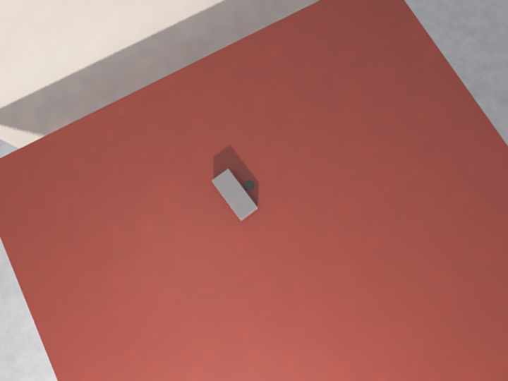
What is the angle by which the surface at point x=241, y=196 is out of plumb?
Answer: Approx. 90°.
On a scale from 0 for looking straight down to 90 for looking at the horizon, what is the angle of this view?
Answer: Approx. 11°.
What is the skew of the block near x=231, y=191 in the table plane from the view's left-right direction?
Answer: Approx. 53°.
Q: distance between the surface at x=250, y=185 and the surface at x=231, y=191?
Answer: Approx. 5.3 centimeters.
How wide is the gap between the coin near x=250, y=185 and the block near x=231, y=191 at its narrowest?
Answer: Approx. 0.7 centimeters.
